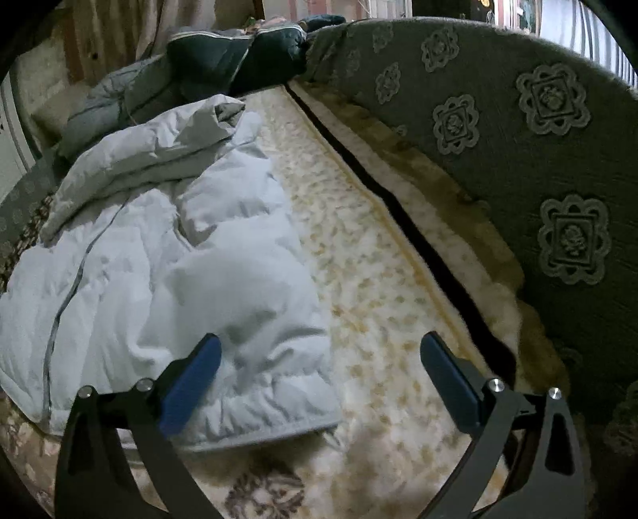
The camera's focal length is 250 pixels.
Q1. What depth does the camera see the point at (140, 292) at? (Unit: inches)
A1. 5.2 inches

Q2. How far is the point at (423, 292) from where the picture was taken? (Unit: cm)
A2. 16.8 centimetres

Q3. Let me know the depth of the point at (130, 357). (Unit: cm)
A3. 9.9 centimetres

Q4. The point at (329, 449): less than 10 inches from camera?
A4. Yes

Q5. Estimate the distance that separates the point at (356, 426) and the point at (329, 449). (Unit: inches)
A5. 0.9 inches

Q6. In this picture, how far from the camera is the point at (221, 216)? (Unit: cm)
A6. 16.7 centimetres

